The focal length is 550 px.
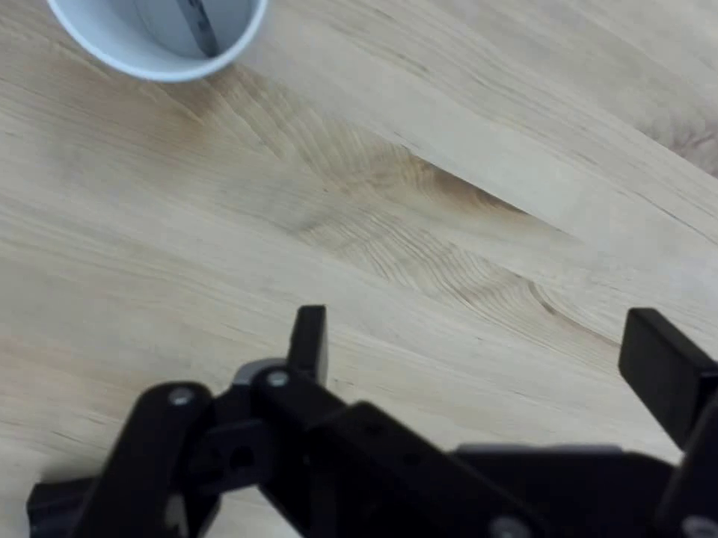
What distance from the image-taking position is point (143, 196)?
0.34 m

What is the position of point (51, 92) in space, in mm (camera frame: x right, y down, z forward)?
(-177, -102, 321)

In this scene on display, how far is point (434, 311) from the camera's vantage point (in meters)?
0.40

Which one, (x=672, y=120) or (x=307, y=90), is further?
(x=672, y=120)

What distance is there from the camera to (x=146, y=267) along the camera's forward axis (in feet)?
1.17

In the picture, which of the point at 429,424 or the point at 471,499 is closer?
the point at 471,499

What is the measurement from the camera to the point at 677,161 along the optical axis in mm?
389

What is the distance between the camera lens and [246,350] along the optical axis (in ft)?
1.26

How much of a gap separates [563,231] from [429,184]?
0.351ft

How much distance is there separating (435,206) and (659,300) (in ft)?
0.65

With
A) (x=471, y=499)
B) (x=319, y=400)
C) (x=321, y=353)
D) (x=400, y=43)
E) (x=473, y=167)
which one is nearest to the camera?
(x=471, y=499)

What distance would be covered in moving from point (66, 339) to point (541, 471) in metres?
0.35

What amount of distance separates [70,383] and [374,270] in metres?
0.22

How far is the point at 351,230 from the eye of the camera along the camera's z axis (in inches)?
14.55

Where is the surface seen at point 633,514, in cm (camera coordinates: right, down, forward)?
(4.1, 3.7, 8.1)

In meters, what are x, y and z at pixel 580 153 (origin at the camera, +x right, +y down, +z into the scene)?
(0.154, -0.080, 0.377)

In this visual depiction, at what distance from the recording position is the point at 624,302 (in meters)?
0.42

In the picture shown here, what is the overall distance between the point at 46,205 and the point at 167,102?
9.7cm

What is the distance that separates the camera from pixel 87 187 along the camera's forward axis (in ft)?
1.11

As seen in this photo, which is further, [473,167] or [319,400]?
[473,167]

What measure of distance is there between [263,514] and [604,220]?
0.34 metres

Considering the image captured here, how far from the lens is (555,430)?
17.46 inches

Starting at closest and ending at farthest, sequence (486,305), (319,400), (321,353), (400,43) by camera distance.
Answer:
1. (319,400)
2. (321,353)
3. (400,43)
4. (486,305)
